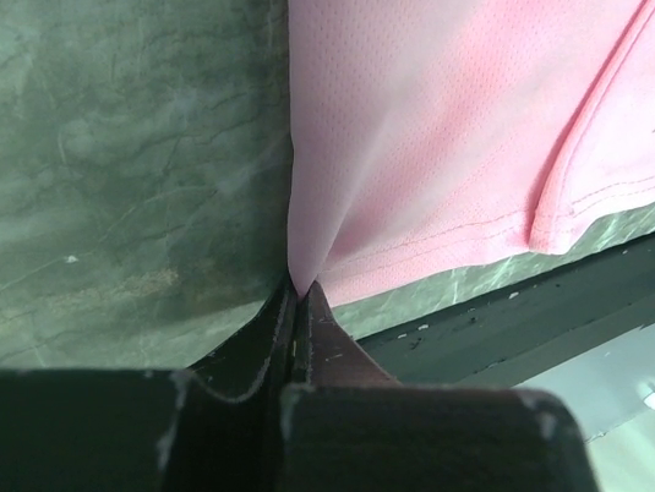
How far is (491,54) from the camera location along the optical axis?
121mm

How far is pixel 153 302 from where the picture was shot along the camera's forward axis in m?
0.131

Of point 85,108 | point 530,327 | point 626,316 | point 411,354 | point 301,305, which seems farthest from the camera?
point 626,316

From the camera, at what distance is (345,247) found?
0.475 ft

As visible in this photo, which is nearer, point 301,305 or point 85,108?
point 85,108

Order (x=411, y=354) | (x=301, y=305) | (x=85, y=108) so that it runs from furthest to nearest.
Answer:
(x=411, y=354) > (x=301, y=305) > (x=85, y=108)

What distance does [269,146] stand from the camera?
11.2 cm

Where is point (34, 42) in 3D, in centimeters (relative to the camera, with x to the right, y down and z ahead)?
(-4.9, -3.4, 7.7)

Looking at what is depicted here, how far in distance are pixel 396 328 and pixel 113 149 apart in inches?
5.57

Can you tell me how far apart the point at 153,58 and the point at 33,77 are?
0.021 meters

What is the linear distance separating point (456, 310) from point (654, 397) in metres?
0.634

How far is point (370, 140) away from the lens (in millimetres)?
118

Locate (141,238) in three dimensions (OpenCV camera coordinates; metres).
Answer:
(-0.045, -0.002, 0.114)

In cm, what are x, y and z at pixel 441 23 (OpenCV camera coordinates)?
(2.6, -5.0, 10.7)

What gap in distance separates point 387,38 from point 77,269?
0.089 meters

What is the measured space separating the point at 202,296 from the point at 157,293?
0.044ft

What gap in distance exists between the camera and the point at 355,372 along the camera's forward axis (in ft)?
0.261

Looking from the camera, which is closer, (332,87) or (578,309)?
(332,87)

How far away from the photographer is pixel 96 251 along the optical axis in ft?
0.365

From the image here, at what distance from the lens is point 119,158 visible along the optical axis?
98 millimetres

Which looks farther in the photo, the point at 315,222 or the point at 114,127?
the point at 315,222

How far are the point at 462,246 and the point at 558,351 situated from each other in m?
0.193

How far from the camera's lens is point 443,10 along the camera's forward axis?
0.342 feet
